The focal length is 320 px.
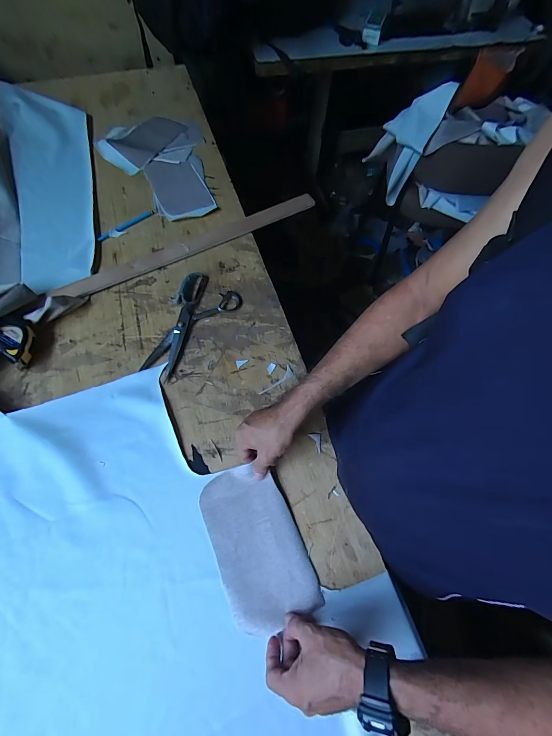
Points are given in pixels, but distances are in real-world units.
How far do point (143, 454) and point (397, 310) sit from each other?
44.8 cm

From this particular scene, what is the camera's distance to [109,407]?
1.824ft

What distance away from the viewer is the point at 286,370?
1.984ft

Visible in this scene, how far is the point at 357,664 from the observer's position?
0.334m

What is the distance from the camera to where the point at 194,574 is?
46.1 centimetres

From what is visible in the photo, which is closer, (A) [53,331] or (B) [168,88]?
(A) [53,331]

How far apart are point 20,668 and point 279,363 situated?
552mm

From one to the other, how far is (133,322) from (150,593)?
45.4 cm

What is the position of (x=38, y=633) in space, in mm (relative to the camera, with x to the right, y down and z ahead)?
(-314, 351, 429)

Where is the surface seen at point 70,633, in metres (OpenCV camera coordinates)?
(-0.272, 0.352, 0.429)

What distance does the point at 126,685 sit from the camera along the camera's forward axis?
0.408 metres

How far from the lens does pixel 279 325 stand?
2.113 ft

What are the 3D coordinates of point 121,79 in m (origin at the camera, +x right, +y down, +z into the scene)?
(-0.446, -0.833, 0.934)

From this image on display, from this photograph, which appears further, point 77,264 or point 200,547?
point 77,264

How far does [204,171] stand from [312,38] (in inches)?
30.42

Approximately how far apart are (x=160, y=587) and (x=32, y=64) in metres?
1.487

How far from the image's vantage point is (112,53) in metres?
1.000

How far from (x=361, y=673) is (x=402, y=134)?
1.488 metres

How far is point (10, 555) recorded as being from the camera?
1.526 feet

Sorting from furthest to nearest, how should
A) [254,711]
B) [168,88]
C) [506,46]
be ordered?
[506,46] → [168,88] → [254,711]

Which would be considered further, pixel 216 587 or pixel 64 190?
pixel 64 190

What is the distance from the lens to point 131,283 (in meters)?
0.671

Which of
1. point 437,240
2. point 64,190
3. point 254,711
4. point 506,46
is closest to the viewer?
point 254,711
